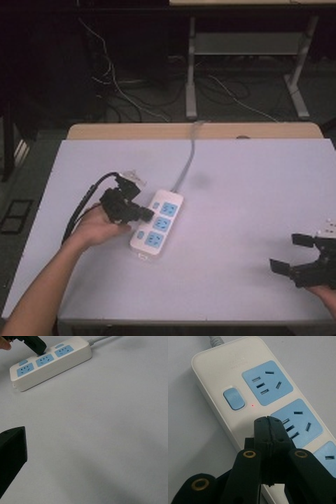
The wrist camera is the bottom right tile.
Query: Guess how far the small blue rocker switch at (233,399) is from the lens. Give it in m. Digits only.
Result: 0.119
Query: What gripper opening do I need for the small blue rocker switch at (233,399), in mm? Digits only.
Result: 12
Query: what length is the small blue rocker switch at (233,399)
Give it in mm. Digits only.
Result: 18
